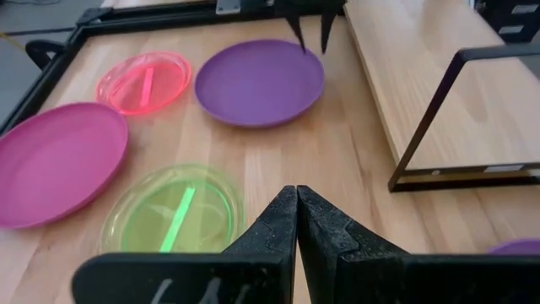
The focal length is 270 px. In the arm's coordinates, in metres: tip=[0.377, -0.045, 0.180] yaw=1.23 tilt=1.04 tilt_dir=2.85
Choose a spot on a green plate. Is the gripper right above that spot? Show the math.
Green plate: at (177, 214)
Spot straight below the gripper: (298, 302)
Error right in the picture: about -0.133 m
Error up in the picture: about 0.091 m
Picture right, in the arm's axes = (cos(yaw), sin(yaw)) = (cos(1.23), sin(1.23)) = (0.334, 0.942)
Picture up, in the arm's axes = (-sin(yaw), cos(yaw)) = (-0.942, 0.334)
Move = error right * picture right + error up * picture up = -0.133 * (0.334, 0.942) + 0.091 * (-0.942, 0.334) = (-0.130, -0.095) m
Goal = tip + move = (0.377, -0.045) + (-0.130, -0.095) = (0.247, -0.140) m
Distance to move = sqrt((-0.130)^2 + (-0.095)^2) = 0.161 m
Lined up (within 0.02 m)? 0.161 >= 0.02, so no
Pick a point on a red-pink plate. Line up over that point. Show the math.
Red-pink plate: at (62, 150)
Spot straight below the gripper: (298, 302)
Error right in the picture: about -0.320 m
Error up in the picture: about 0.191 m
Picture right, in the arm's axes = (cos(yaw), sin(yaw)) = (cos(1.23), sin(1.23)) = (0.334, 0.942)
Picture up, in the arm's axes = (-sin(yaw), cos(yaw)) = (-0.942, 0.334)
Move = error right * picture right + error up * picture up = -0.320 * (0.334, 0.942) + 0.191 * (-0.942, 0.334) = (-0.287, -0.238) m
Goal = tip + move = (0.377, -0.045) + (-0.287, -0.238) = (0.090, -0.283) m
Distance to move = sqrt((-0.287)^2 + (-0.238)^2) = 0.373 m
Lined up already (within 0.02 m)? 0.373 >= 0.02, so no
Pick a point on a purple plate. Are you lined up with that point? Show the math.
Purple plate: at (259, 81)
Spot straight below the gripper: (298, 302)
Error right in the picture: about -0.045 m
Error up in the picture: about 0.315 m
Picture right, in the arm's axes = (cos(yaw), sin(yaw)) = (cos(1.23), sin(1.23)) = (0.334, 0.942)
Picture up, in the arm's axes = (-sin(yaw), cos(yaw)) = (-0.942, 0.334)
Move = error right * picture right + error up * picture up = -0.045 * (0.334, 0.942) + 0.315 * (-0.942, 0.334) = (-0.312, 0.063) m
Goal = tip + move = (0.377, -0.045) + (-0.312, 0.063) = (0.065, 0.018) m
Distance to move = sqrt((-0.312)^2 + 0.063^2) = 0.318 m
Lined up (within 0.02 m)? 0.318 >= 0.02, so no
